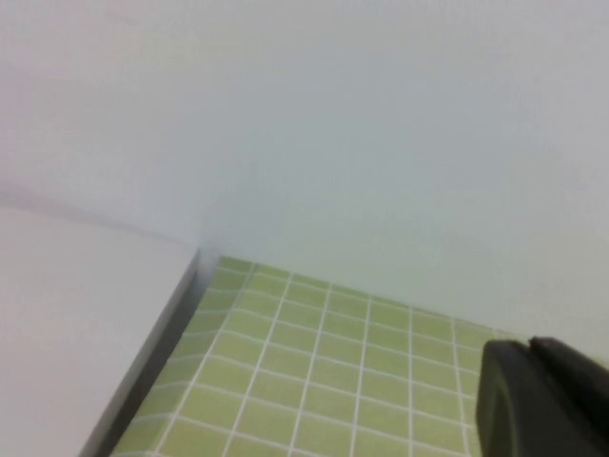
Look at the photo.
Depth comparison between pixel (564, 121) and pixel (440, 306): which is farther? Of the two, pixel (564, 121) and pixel (440, 306), the farther is pixel (440, 306).
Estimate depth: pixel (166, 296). The photo places pixel (166, 296) at a depth of 24.6 inches.
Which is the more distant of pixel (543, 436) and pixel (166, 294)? Of pixel (543, 436) and pixel (166, 294), the one farther from the camera is pixel (166, 294).
